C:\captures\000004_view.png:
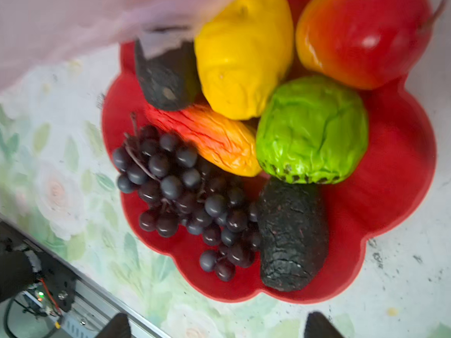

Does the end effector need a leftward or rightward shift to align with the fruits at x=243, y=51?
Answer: right
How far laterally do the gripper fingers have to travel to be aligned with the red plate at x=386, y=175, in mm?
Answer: right 111
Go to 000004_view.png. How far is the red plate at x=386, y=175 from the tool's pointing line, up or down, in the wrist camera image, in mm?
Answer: up 15
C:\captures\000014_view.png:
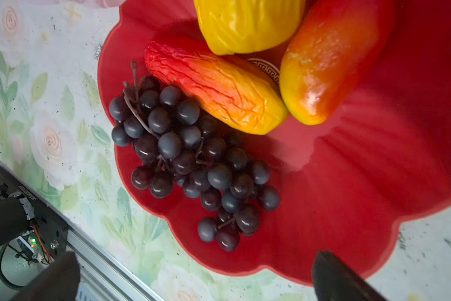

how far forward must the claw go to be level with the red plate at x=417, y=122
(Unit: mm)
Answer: 58
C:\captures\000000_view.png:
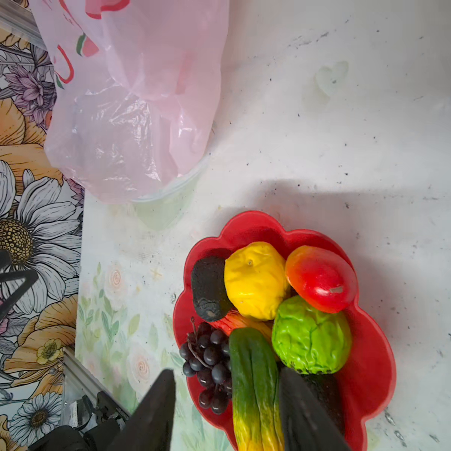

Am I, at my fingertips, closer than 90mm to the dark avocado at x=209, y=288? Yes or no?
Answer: No
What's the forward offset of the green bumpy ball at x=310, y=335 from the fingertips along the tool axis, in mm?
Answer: 97
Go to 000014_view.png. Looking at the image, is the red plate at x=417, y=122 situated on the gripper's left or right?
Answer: right
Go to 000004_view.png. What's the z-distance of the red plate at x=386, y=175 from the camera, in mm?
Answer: 167
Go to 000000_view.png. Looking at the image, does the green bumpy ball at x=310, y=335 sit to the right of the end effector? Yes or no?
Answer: Yes
